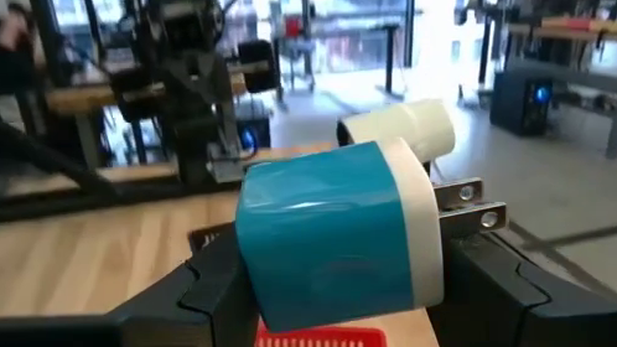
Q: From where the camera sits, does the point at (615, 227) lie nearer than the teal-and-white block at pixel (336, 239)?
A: no
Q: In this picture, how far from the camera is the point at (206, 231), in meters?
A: 0.500
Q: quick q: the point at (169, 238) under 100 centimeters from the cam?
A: yes
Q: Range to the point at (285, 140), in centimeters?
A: 300.4
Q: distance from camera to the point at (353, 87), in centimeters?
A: 440.9
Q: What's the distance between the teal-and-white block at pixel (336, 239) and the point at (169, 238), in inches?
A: 21.3
